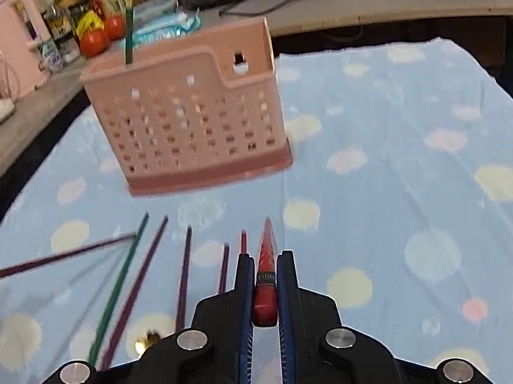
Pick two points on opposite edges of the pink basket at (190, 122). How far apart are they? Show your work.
Physical size ≈ 16.1 cm
Edge pixels: (171, 39), (204, 186)
Apparent size = √((204 - 171)² + (186 - 39)²) = 151 px
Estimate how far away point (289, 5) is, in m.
0.845
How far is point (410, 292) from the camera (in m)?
0.253
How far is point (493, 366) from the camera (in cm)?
19.0
